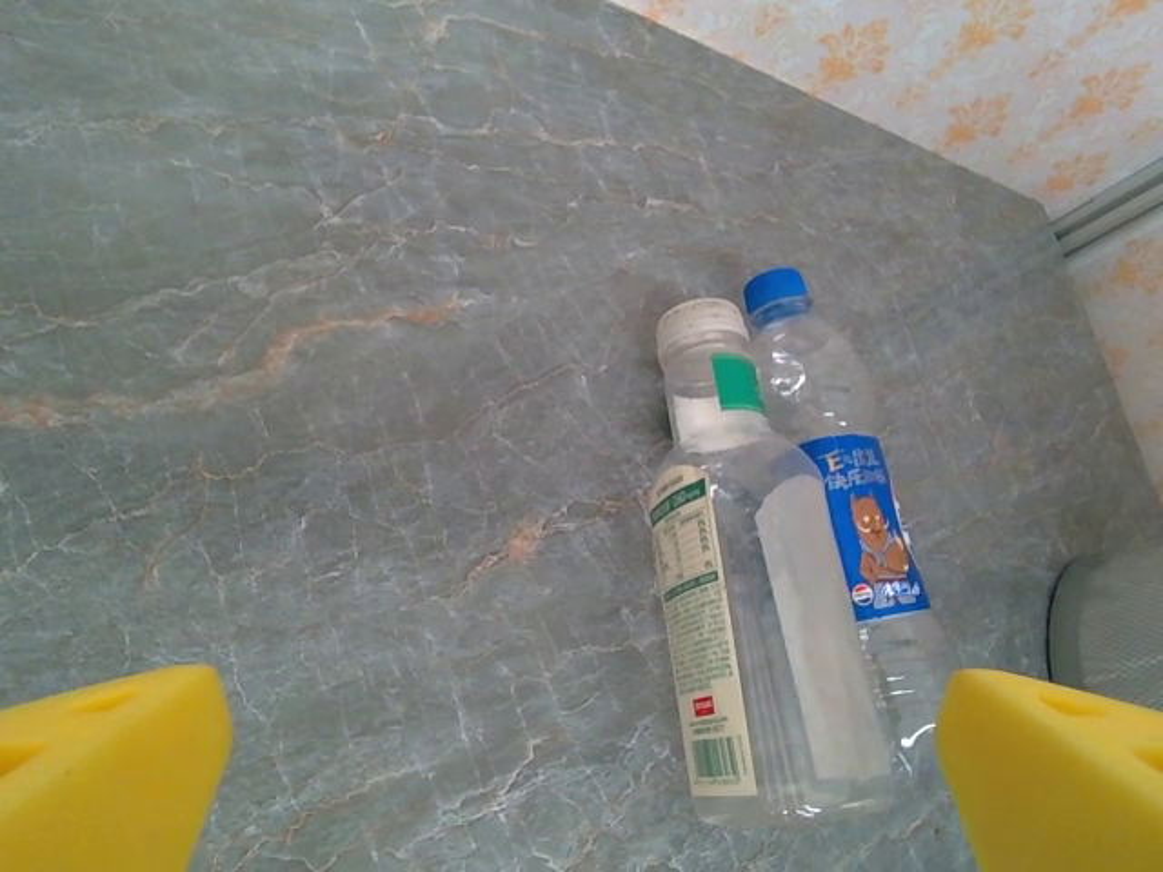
Give me the width of the bottle near x=782, y=709, please. Give it in mm. Just the number. 66
Tell me which of the bottle near x=782, y=709 and the blue label near x=885, y=585 sits nearer to the lens. bottle
what's the real distance the blue label near x=885, y=585 to the bottle near x=782, y=709
Give it in mm. Just the number. 84
The length of the bottle near x=782, y=709 is what, in mm? Just the number. 200
